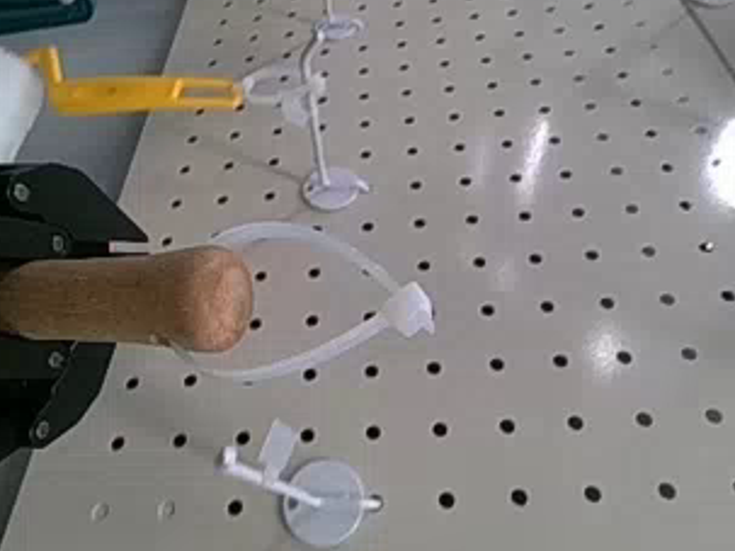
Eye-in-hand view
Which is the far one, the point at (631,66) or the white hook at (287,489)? the point at (631,66)
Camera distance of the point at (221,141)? About 34.6 cm from the camera.
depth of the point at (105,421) 24.1 cm.
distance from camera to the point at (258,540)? I'd say 20.8 cm.
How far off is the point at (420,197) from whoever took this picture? Maybe 30.3 cm.
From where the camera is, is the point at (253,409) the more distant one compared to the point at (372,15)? no
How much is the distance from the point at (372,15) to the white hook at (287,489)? They're about 37.0 cm apart.
